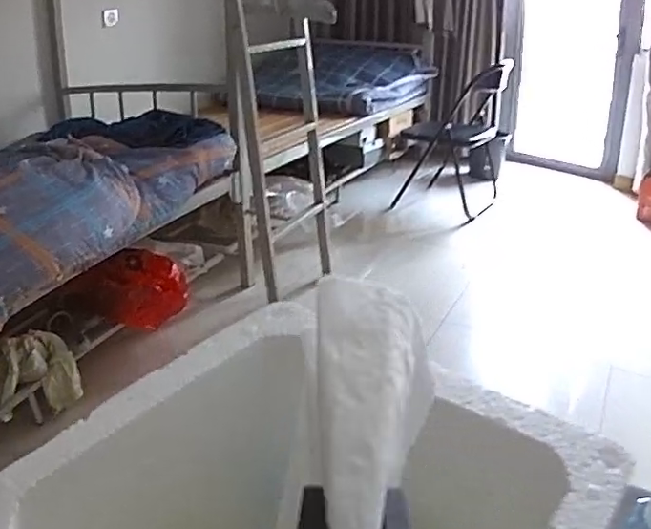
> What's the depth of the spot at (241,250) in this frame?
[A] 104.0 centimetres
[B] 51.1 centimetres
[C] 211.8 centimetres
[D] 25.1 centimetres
C
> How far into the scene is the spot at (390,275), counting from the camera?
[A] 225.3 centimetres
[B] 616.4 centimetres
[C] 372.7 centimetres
A
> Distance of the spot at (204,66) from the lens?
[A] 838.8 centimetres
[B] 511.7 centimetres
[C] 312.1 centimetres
C
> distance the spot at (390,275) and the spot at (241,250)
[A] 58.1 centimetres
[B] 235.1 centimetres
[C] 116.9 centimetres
A
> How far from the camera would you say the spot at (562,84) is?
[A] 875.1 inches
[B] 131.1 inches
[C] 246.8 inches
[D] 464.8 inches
B
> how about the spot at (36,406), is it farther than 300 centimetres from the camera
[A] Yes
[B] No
B
